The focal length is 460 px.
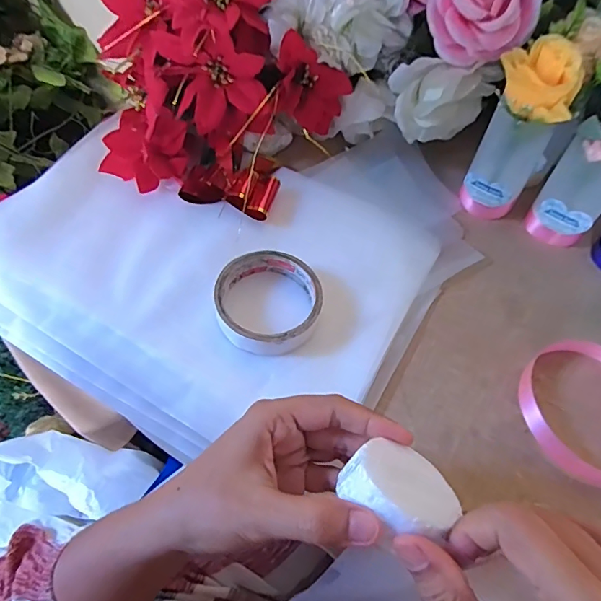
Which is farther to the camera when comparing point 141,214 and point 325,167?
point 325,167

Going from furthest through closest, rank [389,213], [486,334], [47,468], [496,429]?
[47,468]
[389,213]
[486,334]
[496,429]

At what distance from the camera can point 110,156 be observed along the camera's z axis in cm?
44.3

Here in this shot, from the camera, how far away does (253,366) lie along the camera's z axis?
1.180 ft

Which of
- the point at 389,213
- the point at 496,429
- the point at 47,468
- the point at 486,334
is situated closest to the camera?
the point at 496,429

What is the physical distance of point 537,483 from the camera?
33.4 cm

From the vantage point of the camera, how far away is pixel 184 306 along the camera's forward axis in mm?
380

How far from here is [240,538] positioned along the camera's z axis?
0.670 ft

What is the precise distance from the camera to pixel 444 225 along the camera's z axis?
1.487ft

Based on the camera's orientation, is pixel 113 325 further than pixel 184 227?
No

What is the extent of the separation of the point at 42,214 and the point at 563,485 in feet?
1.577

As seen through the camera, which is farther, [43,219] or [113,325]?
[43,219]

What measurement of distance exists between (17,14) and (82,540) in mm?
1183

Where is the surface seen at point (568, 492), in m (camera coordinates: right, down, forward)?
(0.193, 0.139, 0.333)

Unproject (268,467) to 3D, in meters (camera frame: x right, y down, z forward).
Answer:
(-0.016, 0.085, 0.228)

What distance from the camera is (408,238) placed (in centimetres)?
43.7

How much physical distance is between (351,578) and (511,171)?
1.235 ft

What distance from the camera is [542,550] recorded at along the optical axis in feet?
0.557

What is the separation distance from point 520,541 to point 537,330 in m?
0.264

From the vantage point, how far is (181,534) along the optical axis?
0.215 metres

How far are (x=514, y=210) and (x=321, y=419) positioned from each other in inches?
13.64

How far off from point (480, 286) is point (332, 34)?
26.5cm

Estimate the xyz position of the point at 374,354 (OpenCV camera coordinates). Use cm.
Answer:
(5.9, 4.4, 37.0)
